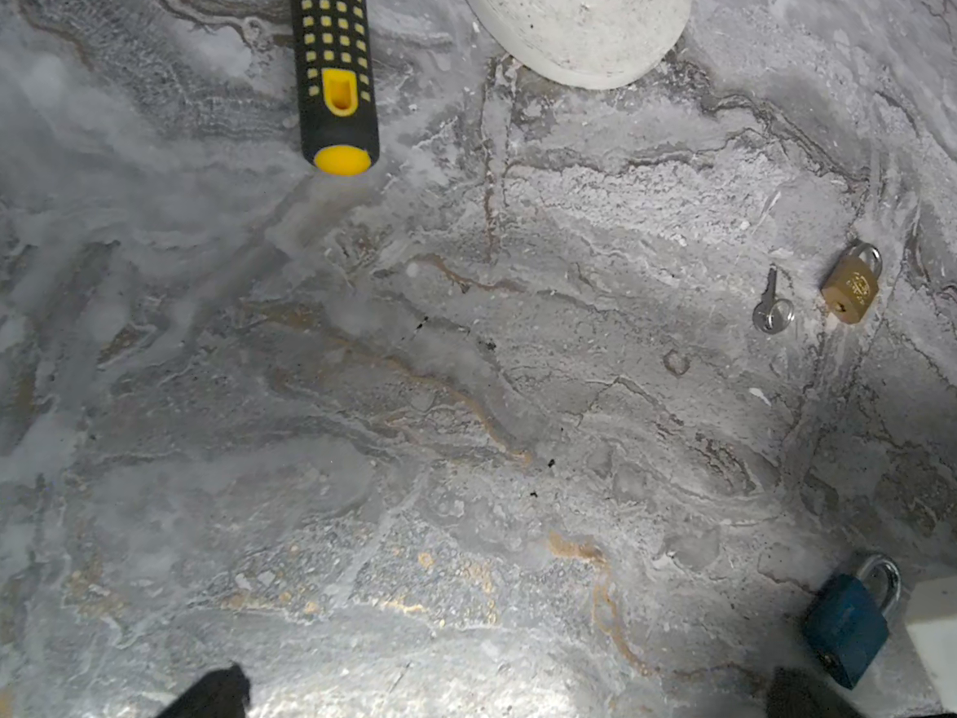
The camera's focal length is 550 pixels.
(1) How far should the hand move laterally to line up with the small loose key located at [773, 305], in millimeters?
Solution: From here, 133 mm right.
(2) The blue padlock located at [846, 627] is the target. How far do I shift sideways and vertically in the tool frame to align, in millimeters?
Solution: It's 161 mm right and 119 mm down in the gripper's frame.
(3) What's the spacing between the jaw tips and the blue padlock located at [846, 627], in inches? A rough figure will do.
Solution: Estimated at 9 in.
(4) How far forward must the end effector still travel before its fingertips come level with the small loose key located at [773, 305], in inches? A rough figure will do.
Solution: About 8 in along the axis.
